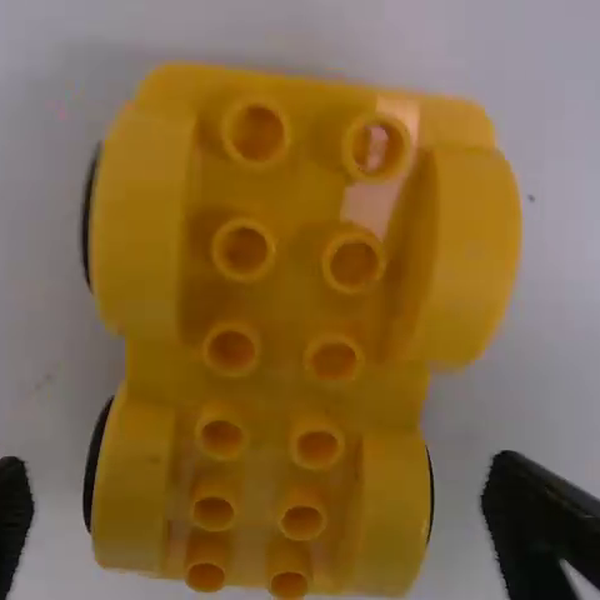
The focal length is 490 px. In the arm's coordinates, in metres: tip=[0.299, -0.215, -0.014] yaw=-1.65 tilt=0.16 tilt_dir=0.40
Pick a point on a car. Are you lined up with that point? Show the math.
Car: pixel (276, 381)
Spot straight below the gripper: (258, 481)
Offset right in the image: about 0.004 m
Offset up in the image: about 0.026 m
Image right, in the arm's axes = (cos(yaw), sin(yaw)) = (cos(-1.65), sin(-1.65)) = (-0.079, -0.997)
Image up, in the arm's axes = (-sin(yaw), cos(yaw)) = (0.997, -0.079)
Move = offset right * image right + offset up * image up = 0.004 * (-0.079, -0.997) + 0.026 * (0.997, -0.079) = (0.026, -0.006) m
Goal = tip + move = (0.299, -0.215) + (0.026, -0.006) = (0.325, -0.221) m
Length of the move = sqrt(0.026^2 + (-0.006)^2) = 0.027 m
Lined up (within 0.02 m)? 0.027 >= 0.02, so no
